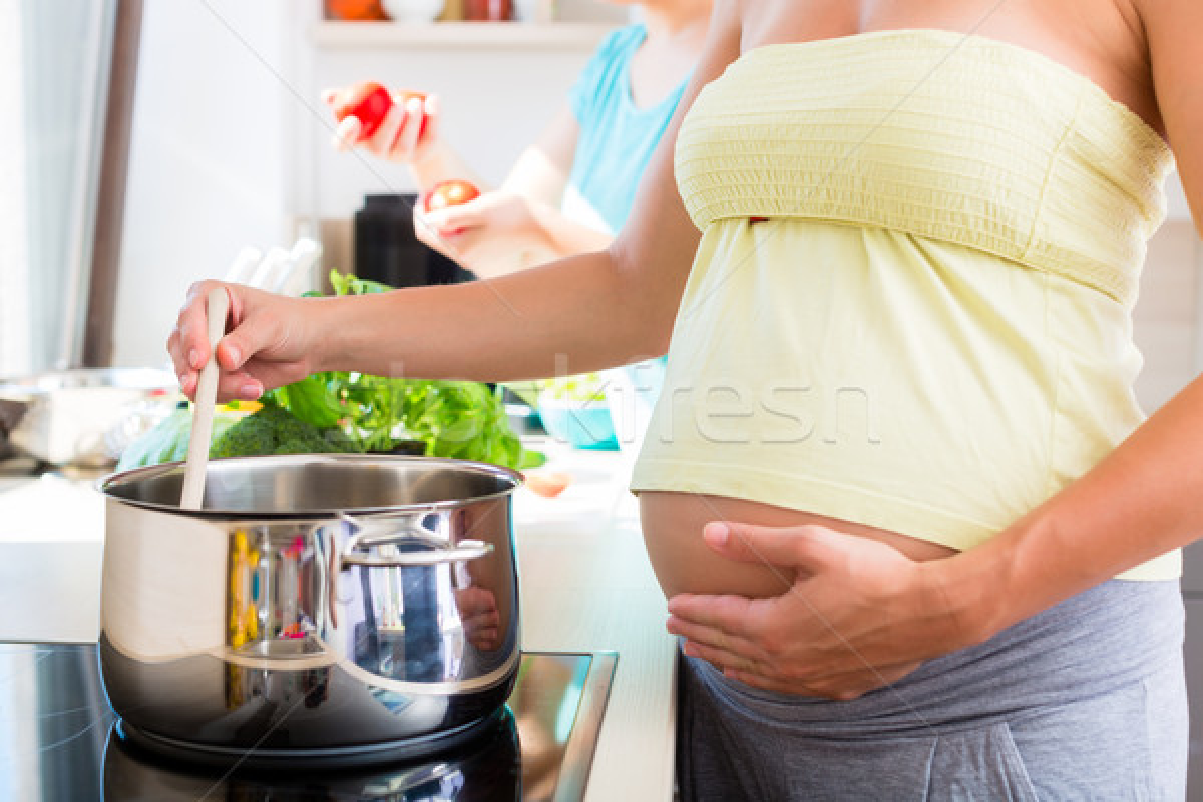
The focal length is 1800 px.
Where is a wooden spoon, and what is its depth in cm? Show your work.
Location: (205, 404)
Opposite edges: (191, 508), (221, 287)
Size in the image = √((221 - 191)² + (508 - 287)²) = 223 px
Actual size ≈ 13.5 cm
Distance from the camera = focal length × actual size / size in the image = 1800 × 13.5 / 223 = 109.0 cm
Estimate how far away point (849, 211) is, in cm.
110.1
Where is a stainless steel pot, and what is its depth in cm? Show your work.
Location: (309, 604)
Opposite edges: (101, 620), (514, 588)
Size in the image = √((514 - 101)² + (620 - 588)²) = 414 px
Actual size ≈ 23.4 cm
Distance from the camera = focal length × actual size / size in the image = 1800 × 23.4 / 414 = 101.7 cm
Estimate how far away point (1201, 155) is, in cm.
103.3
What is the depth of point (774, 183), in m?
1.125
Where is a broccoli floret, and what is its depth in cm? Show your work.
Location: (275, 436)
Opposite edges: (213, 442), (345, 438)
Size in the image = √((345 - 213)² + (442 - 438)²) = 132 px
Actual size ≈ 10.8 cm
Distance from the camera = focal length × actual size / size in the image = 1800 × 10.8 / 132 = 147.3 cm
